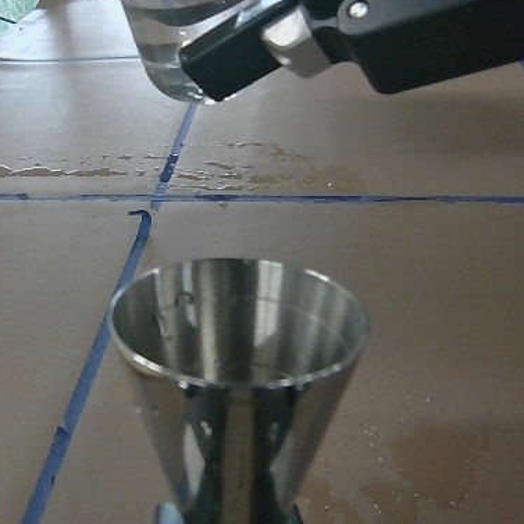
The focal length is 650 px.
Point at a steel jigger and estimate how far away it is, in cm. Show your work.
Location: (216, 413)
Edge pixels: (134, 391), (342, 391)
Size in the image = 342 - 134 = 208 px
Real size: about 6.0 cm
Distance from the camera = focal length * real size / size in the image = 650 * 6.0 / 208 = 18.8 cm
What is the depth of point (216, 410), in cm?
17.1
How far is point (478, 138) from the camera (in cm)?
64.5
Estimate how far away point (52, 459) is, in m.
0.368
